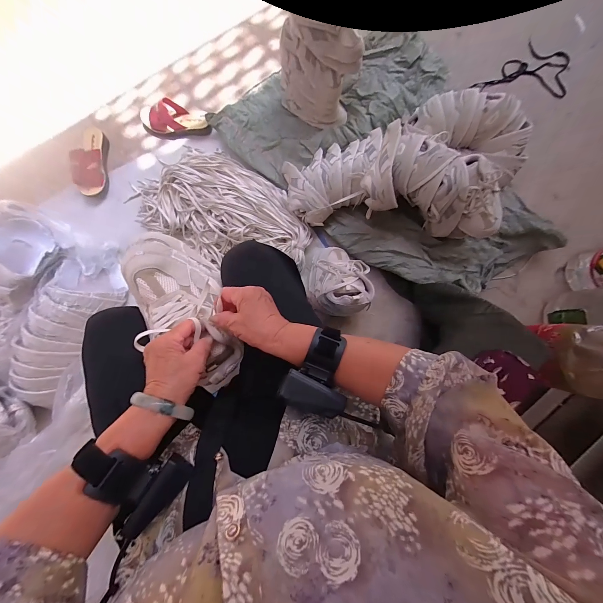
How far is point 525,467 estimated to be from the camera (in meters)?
0.173

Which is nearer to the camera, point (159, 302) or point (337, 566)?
point (337, 566)

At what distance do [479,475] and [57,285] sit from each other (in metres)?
0.918

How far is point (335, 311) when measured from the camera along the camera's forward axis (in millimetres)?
645

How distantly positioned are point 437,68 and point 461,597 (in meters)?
1.252

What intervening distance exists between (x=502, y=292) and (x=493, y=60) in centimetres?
91.3

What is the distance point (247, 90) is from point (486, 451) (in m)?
1.146

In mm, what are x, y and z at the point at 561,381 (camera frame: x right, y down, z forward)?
(631, 194, 635)

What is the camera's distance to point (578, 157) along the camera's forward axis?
3.222 feet

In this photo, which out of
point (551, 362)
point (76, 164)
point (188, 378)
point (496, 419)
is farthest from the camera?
point (76, 164)

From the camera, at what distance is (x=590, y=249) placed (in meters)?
0.860

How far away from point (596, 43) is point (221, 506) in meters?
1.864

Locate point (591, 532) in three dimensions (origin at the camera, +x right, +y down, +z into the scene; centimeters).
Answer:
(16.2, 12.9, 14.6)

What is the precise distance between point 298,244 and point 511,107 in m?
0.676

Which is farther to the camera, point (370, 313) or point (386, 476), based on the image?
point (370, 313)

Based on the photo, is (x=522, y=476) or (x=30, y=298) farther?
(x=30, y=298)

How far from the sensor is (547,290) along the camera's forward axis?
875 millimetres

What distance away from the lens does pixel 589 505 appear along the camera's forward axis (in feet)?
0.520

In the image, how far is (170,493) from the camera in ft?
0.881

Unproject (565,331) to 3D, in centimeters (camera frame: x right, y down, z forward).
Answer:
(61.7, 7.1, 61.3)

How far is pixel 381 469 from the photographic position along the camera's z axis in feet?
0.638

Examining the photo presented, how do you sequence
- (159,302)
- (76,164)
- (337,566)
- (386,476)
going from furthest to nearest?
1. (76,164)
2. (159,302)
3. (386,476)
4. (337,566)

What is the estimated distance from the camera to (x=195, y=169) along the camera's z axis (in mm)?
765
